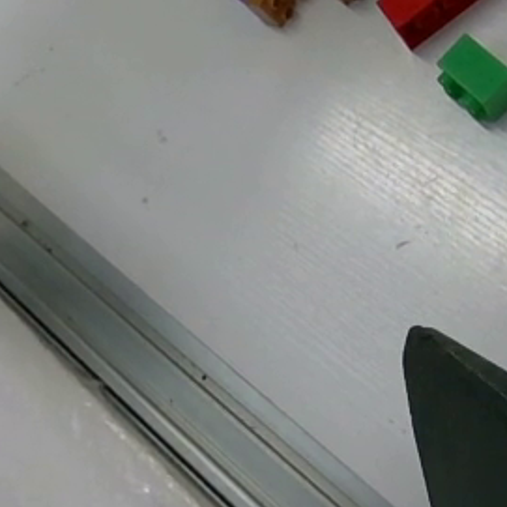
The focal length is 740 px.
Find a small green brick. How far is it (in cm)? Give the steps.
Position in the image: (476, 77)
Edge pixels: (459, 102), (497, 58)
Span in pixels = sqrt((497 - 459)^2 + (102 - 58)^2) = 58 px
Actual span: about 2.5 cm
Distance = focal length * actual span / span in pixels = 740 * 2.5 / 58 = 31.9 cm
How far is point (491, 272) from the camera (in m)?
0.35
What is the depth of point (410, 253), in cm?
37.1
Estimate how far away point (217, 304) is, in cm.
42.1
